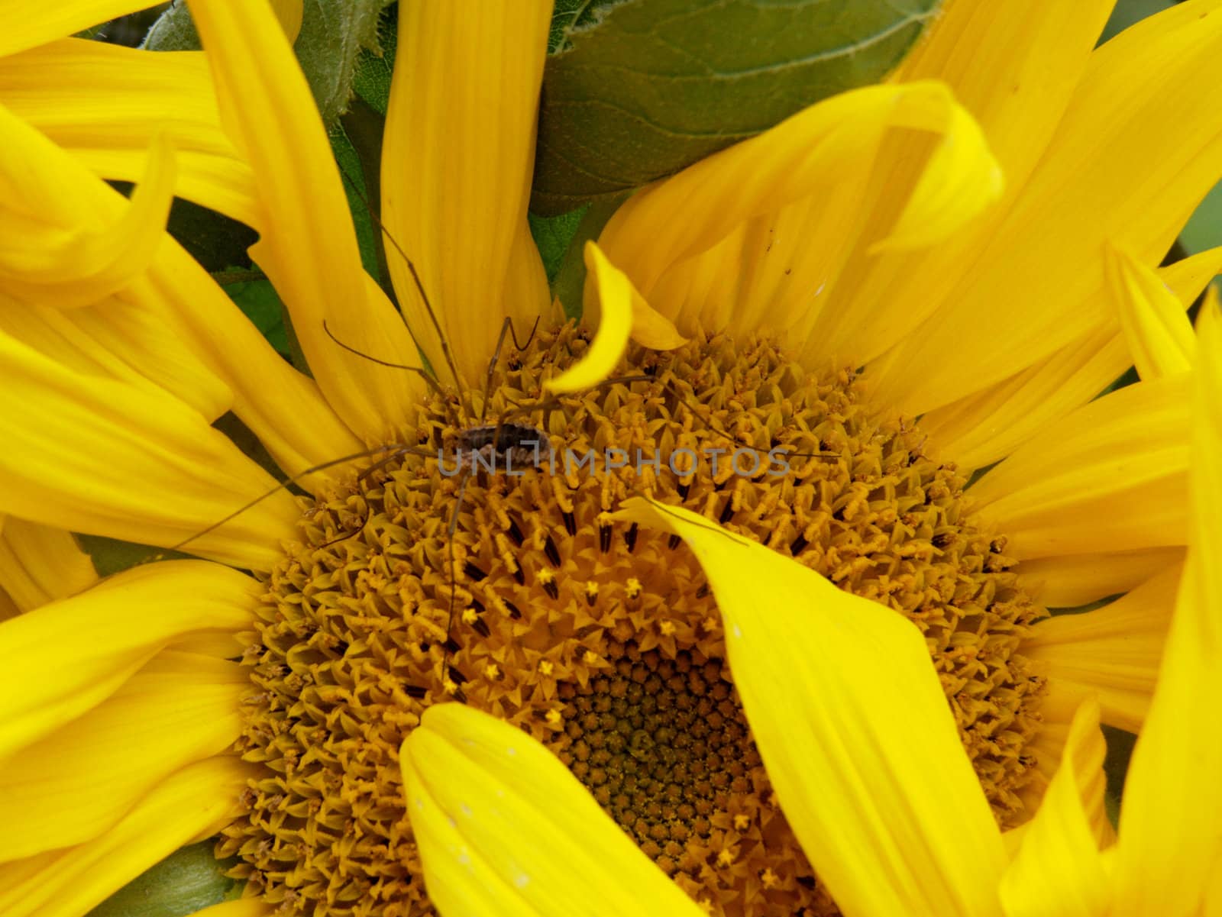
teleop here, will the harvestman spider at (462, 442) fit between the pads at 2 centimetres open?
No.
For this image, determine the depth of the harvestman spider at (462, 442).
About 19.8 centimetres.
